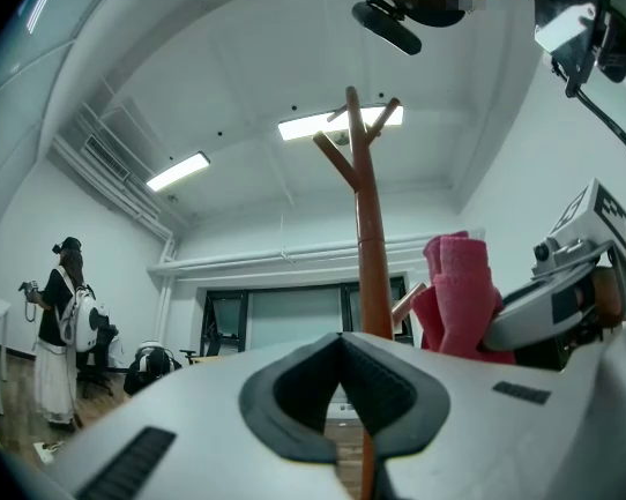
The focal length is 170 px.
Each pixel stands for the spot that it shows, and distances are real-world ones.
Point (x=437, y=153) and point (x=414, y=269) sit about 1.68 m from each other.
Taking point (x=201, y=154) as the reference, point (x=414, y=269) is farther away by 0.44 m.
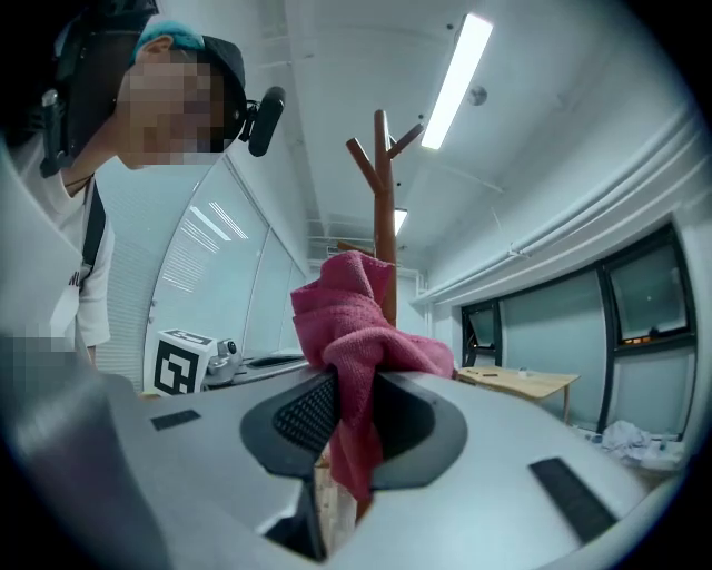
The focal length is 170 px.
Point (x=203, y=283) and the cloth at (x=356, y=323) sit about 1.75 m from each other.
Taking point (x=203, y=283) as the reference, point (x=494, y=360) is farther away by 1.00 m.
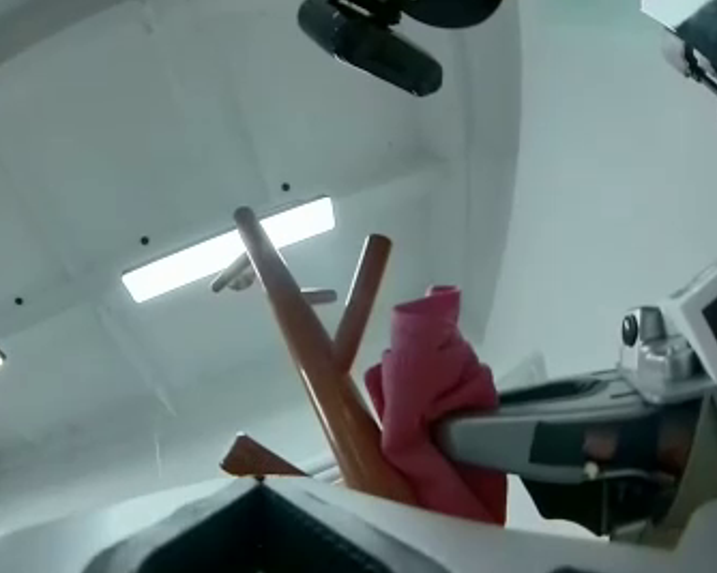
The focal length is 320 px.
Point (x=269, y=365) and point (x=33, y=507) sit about 2.45 m from each other.
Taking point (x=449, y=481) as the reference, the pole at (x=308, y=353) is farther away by 0.08 m.
